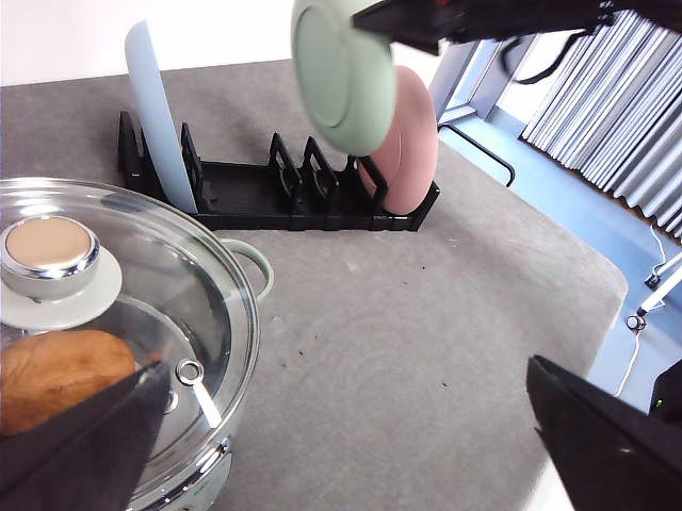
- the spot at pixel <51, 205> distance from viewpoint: 0.357 m.
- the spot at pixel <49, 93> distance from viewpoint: 0.664 m.
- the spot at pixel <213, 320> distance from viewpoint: 0.372 m.
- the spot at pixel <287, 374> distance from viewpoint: 0.478 m.
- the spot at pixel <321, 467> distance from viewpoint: 0.423 m.
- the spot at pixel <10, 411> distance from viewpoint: 0.290 m.
